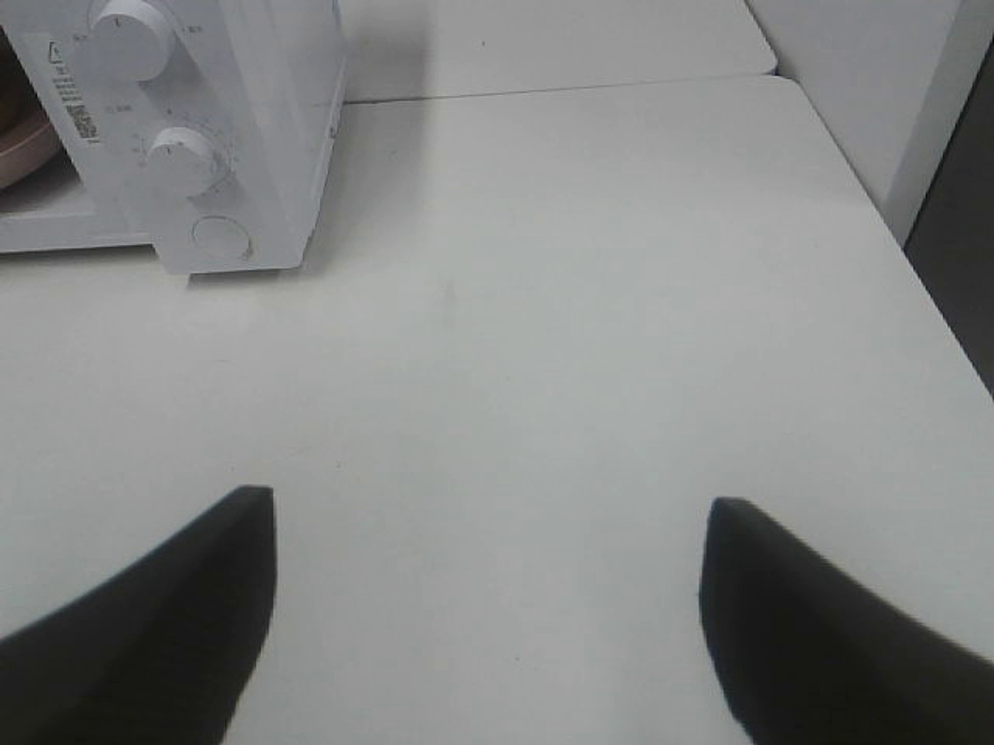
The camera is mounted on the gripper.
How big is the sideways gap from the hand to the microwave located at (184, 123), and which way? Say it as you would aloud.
left by seventeen centimetres
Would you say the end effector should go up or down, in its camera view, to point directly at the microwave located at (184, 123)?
up
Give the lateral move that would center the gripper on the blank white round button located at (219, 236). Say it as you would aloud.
left by seventeen centimetres
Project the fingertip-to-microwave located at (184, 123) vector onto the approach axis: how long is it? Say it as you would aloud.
thirty-seven centimetres
